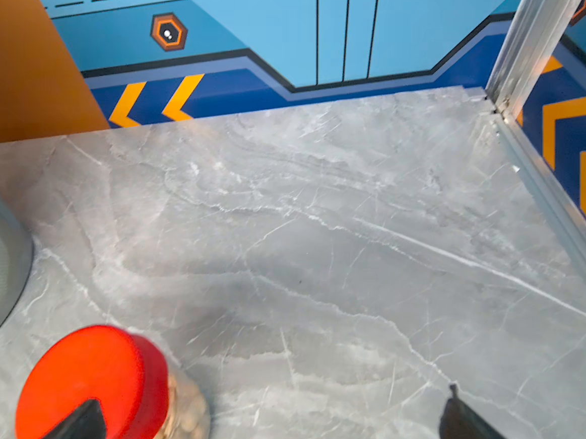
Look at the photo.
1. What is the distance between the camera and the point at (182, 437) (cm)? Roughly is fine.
Around 22cm.
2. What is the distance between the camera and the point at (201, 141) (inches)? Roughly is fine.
18in.
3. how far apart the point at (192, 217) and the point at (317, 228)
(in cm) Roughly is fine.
About 15cm.
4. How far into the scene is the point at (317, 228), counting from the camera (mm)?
Its depth is about 373mm.
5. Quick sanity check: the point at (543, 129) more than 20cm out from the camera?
Yes.
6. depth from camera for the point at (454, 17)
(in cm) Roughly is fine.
The point at (454, 17) sits about 46cm away.
